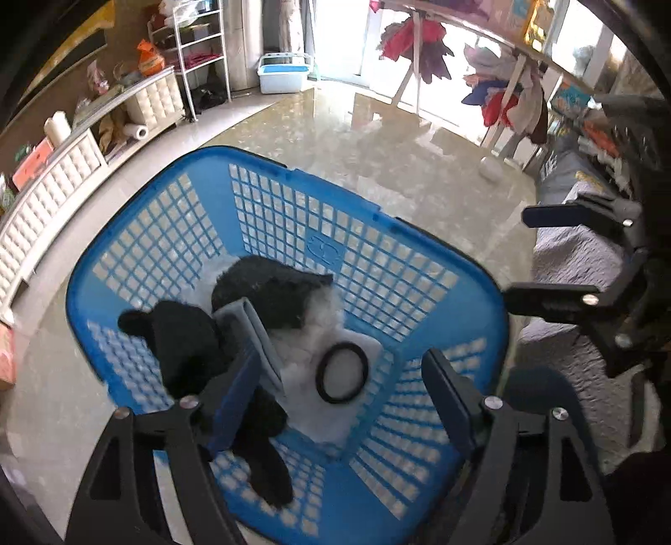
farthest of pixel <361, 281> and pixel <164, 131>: Pixel <164, 131>
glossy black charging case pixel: Not in the image
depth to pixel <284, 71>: 1.247 metres
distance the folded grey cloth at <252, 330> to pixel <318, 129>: 0.406 metres
